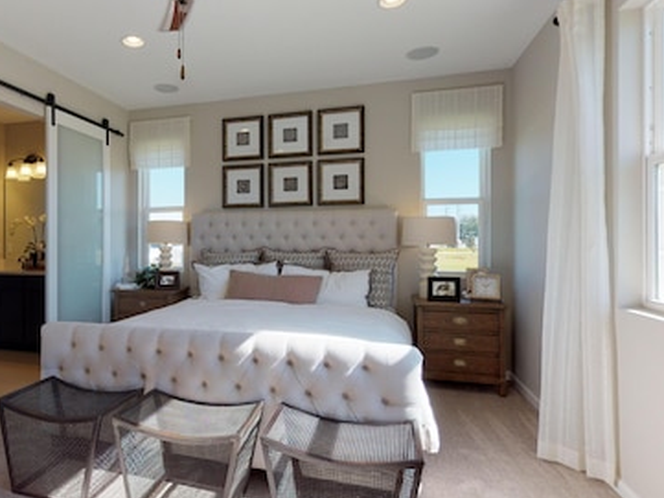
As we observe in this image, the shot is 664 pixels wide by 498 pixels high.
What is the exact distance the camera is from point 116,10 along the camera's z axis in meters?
2.64

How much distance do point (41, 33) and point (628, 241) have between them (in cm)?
379

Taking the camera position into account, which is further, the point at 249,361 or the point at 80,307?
the point at 80,307

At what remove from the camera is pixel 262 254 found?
438cm

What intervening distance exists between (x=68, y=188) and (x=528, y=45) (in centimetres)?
395

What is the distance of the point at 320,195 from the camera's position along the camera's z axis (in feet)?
14.8

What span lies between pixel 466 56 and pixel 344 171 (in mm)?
1378

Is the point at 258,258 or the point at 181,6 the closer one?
the point at 181,6

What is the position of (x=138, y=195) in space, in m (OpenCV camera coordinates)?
(-2.22, -0.61, 4.71)

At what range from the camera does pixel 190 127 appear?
15.0 feet

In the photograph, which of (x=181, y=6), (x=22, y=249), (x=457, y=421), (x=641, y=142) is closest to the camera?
(x=181, y=6)

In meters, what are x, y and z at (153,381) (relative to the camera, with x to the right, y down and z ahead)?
(-0.90, 0.67, 2.11)

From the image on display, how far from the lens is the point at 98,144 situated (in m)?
4.09

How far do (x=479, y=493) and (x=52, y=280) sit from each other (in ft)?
11.0

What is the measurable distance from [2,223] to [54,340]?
3664 mm

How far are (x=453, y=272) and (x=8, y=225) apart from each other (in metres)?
5.03

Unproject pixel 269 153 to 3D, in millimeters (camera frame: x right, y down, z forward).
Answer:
(-679, -989, 4528)

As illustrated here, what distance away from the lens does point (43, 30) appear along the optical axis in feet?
9.10

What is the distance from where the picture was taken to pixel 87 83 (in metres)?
3.80

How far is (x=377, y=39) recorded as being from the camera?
3455mm

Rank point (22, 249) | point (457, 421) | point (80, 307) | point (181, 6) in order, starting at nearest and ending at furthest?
point (181, 6), point (457, 421), point (80, 307), point (22, 249)

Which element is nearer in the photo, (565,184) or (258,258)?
(565,184)

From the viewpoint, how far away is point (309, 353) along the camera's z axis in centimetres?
202
